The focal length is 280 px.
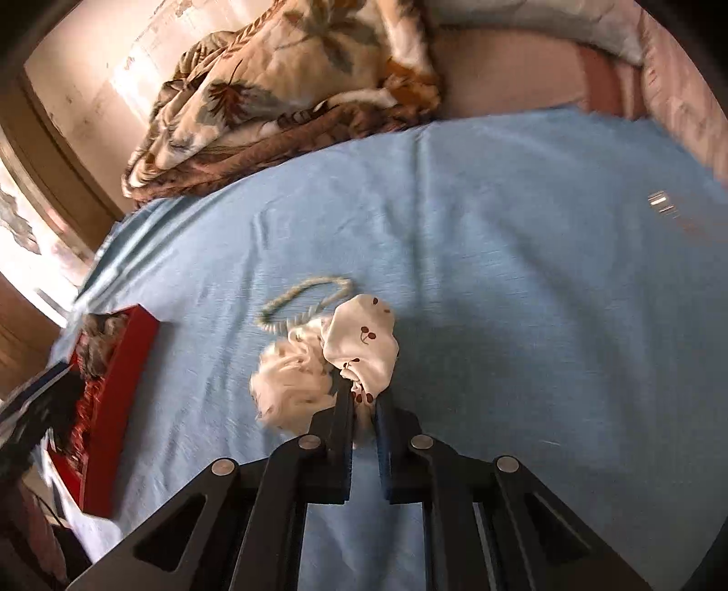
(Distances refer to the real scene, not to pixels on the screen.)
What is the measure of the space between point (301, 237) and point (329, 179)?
0.319 feet

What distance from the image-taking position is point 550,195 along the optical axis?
170mm

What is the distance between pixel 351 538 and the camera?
100 mm

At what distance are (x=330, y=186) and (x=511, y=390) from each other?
0.844 ft

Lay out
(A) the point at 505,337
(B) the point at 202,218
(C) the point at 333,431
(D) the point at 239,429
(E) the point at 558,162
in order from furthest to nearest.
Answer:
(B) the point at 202,218, (E) the point at 558,162, (D) the point at 239,429, (A) the point at 505,337, (C) the point at 333,431

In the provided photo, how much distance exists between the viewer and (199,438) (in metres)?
0.158

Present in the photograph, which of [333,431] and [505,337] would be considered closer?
[333,431]

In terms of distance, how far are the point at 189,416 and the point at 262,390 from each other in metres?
0.103

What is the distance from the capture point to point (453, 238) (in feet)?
0.590

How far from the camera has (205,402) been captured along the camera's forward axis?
17.4 centimetres

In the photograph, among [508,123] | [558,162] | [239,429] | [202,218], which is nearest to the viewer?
[239,429]

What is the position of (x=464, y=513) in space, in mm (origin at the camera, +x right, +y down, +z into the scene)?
(24, 46, 49)

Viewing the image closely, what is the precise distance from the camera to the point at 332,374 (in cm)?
12.7

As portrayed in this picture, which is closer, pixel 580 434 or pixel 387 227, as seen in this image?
pixel 580 434

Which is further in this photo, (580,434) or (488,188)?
(488,188)

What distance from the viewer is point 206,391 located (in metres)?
0.179

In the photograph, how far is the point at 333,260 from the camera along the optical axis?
207mm

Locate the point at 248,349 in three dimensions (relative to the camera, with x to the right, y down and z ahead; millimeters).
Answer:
(-80, 26, 188)

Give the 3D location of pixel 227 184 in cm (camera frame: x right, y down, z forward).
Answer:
(-24.2, -23.6, 43.1)

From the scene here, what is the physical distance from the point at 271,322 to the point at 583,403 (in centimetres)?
20.1

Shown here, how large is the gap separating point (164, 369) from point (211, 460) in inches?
4.52

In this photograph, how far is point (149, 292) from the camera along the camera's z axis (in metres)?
0.305

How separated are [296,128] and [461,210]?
11.91 inches
